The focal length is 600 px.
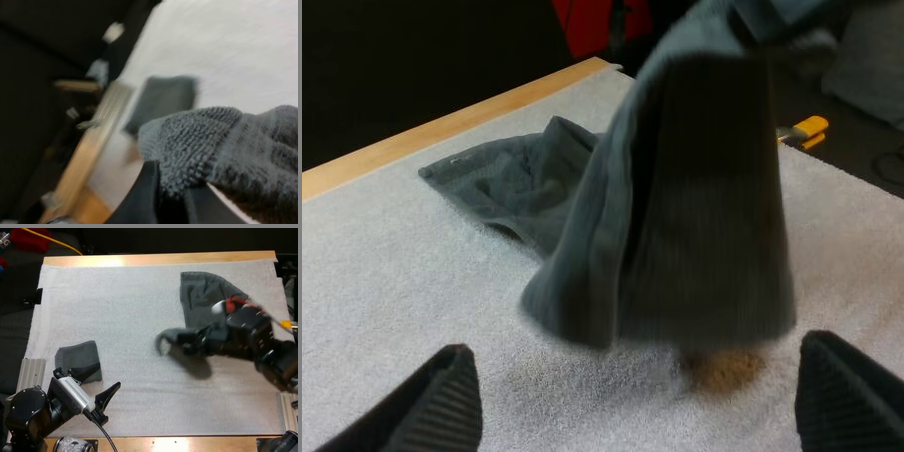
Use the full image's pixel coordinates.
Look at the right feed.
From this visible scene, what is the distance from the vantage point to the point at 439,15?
3.243 feet

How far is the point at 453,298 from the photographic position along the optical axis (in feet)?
1.76

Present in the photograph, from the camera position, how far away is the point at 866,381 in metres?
0.08

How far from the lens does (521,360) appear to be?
0.49 m

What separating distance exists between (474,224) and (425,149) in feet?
0.49

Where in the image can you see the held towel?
[679,212]

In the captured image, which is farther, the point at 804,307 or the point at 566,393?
the point at 804,307

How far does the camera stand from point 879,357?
0.51 m

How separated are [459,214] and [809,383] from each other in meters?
0.56

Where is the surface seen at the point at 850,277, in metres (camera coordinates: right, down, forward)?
(0.239, 0.049, 0.576)

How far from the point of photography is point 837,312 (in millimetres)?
542

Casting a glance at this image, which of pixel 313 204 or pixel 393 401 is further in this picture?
pixel 313 204

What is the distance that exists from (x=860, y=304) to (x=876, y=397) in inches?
20.39

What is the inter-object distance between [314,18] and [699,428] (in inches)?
30.09

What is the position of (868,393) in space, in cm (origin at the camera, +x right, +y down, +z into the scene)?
(3.5, 2.2, 7.8)

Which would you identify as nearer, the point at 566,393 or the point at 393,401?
the point at 393,401

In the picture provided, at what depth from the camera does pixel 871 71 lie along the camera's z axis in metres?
1.21

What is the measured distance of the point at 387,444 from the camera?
7.4 centimetres
